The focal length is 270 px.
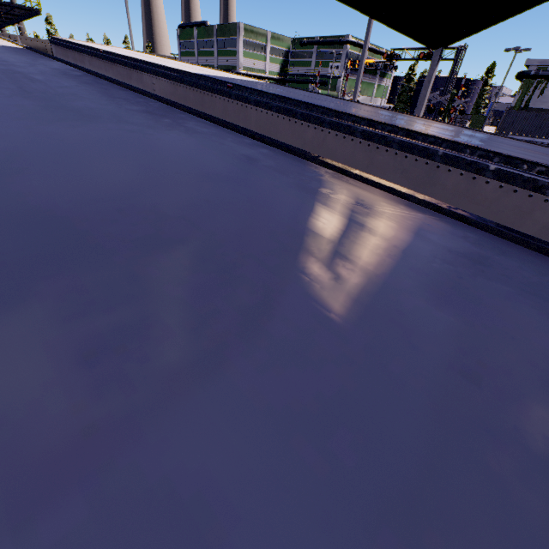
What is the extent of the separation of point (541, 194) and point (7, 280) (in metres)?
3.51

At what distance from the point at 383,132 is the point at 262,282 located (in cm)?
343

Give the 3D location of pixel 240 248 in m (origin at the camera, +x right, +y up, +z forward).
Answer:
(-0.07, 0.06, 0.59)

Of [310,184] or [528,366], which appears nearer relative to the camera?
[528,366]

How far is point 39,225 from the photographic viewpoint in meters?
0.55

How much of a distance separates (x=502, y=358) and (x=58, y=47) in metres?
14.2

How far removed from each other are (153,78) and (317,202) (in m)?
7.17

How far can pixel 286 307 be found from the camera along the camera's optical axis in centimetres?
47

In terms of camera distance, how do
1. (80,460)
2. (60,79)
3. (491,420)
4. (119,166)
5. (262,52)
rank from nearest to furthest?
(80,460), (491,420), (119,166), (60,79), (262,52)

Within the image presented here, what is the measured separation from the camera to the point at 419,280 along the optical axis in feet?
1.97

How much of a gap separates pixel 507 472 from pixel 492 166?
10.4ft

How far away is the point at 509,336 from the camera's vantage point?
0.49 meters

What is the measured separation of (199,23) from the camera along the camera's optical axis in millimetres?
64562

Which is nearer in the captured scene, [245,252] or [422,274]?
[245,252]

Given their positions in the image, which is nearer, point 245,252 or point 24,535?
point 24,535

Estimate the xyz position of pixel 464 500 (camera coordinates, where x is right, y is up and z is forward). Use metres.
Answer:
(0.19, -0.23, 0.28)

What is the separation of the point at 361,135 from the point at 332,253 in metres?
3.31

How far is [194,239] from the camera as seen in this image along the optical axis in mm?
591

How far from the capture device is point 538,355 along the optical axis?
47 cm

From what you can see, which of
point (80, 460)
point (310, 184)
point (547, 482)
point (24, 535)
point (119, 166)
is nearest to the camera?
point (24, 535)

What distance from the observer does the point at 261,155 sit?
1.22 metres

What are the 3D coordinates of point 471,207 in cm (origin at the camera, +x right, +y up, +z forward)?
(204, 70, 284)

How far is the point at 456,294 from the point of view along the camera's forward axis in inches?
22.7
